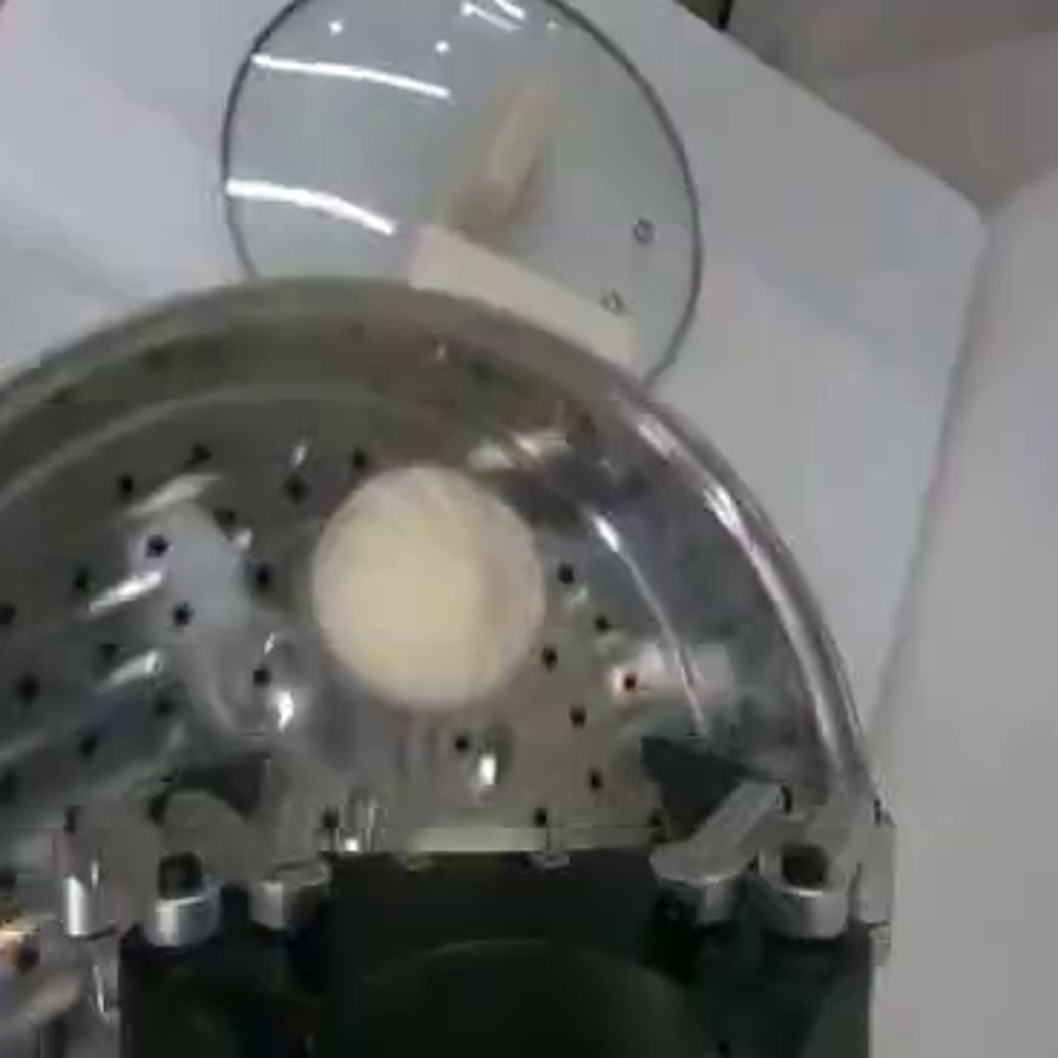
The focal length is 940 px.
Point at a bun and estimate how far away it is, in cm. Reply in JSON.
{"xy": [424, 582], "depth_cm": 26.9}
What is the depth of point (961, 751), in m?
0.483
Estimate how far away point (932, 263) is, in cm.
62.1
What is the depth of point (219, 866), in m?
0.127
